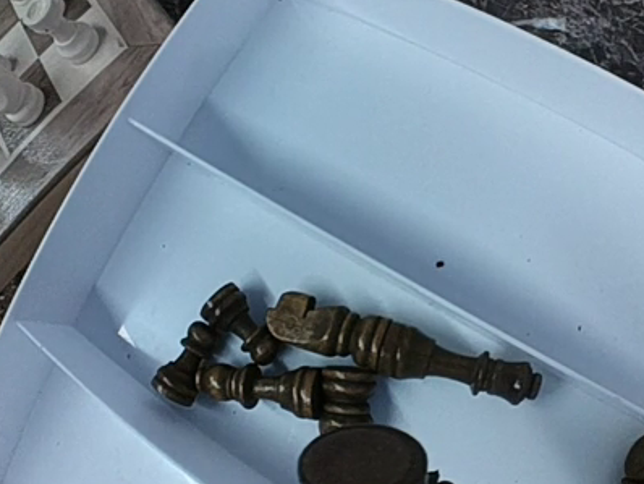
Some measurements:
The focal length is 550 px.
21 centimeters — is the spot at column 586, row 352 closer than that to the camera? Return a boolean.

true

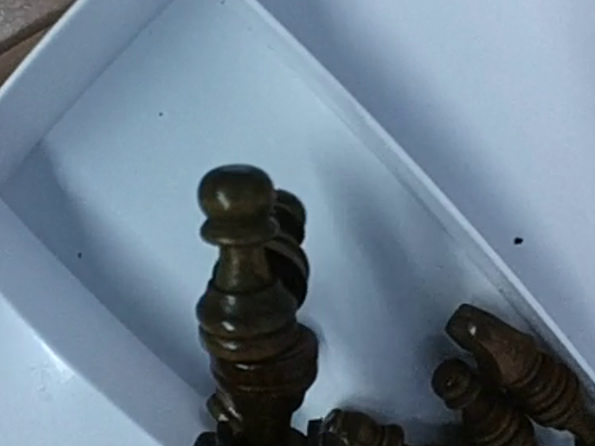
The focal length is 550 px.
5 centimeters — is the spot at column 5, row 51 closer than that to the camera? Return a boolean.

false

